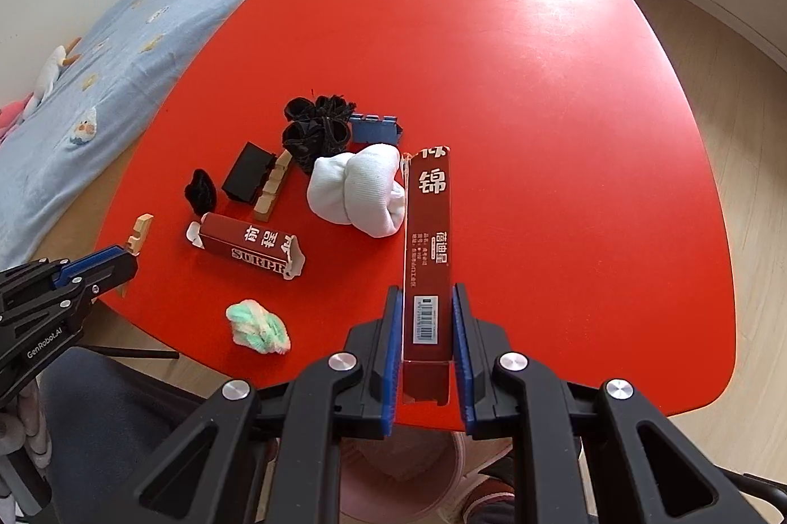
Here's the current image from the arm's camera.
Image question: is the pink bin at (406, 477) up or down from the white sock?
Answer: Down.
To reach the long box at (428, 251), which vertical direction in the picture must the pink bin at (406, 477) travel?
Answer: Up.
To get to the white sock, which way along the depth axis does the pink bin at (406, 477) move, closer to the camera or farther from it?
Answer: Closer.
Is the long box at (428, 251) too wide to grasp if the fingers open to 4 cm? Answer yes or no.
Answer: No.
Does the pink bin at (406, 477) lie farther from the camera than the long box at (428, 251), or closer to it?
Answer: Farther.
